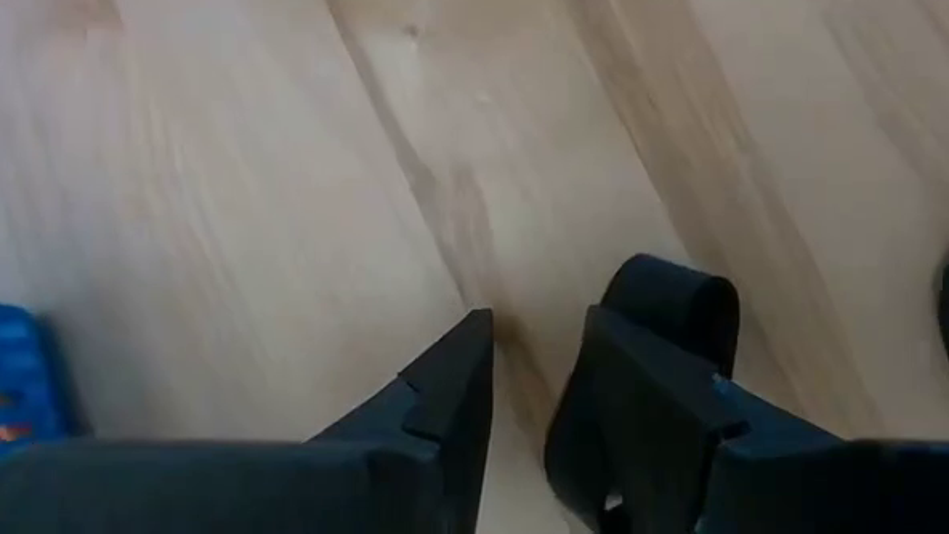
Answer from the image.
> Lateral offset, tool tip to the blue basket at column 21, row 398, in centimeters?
11.3 left
